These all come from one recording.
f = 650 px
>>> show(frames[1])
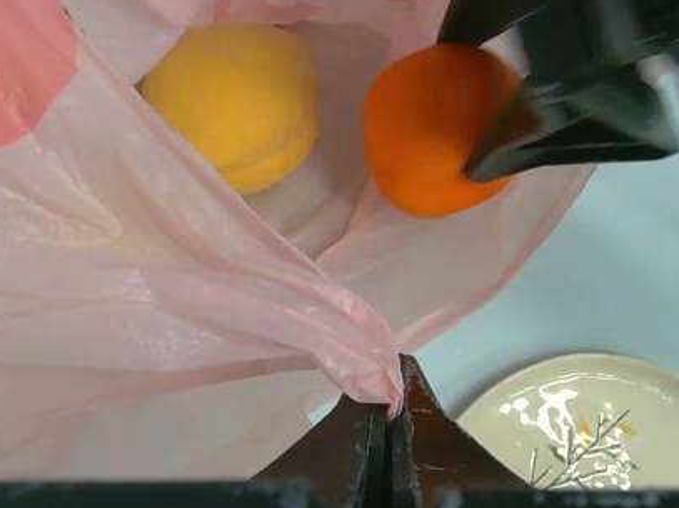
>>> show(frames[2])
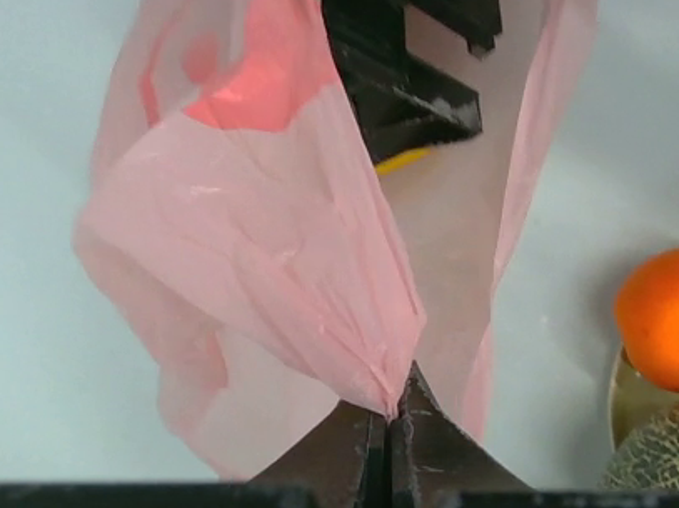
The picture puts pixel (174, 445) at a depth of 415 millimeters.
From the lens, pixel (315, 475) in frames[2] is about 82 millimeters away.
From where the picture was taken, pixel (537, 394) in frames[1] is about 328 millimeters away.
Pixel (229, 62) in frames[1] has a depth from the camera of 286 millimeters.
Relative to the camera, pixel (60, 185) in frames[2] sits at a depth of 448 millimeters.
